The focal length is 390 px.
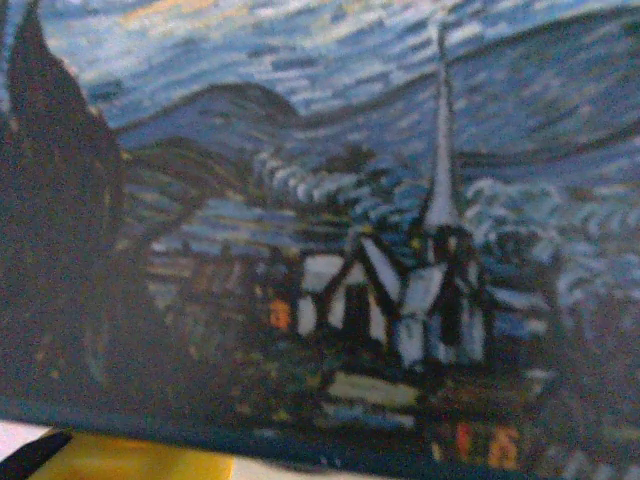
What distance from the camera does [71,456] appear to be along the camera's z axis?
58 mm
